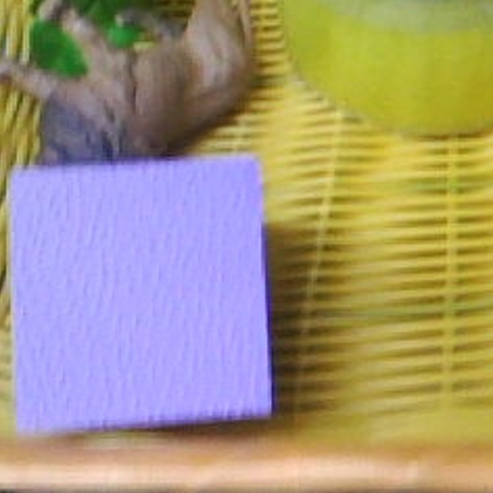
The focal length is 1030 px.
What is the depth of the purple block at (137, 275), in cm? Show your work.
Physical size ~ 6.2 cm
Edge pixels: (132, 161), (145, 424)
Apparent size = sqrt((145 - 132)**2 + (424 - 161)**2) = 263 px
Distance from the camera = focal length * physical size / apparent size = 1030 * 6.2 / 263 = 24.3 cm
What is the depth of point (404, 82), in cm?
31.6
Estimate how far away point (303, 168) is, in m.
0.335
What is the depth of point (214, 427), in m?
0.247
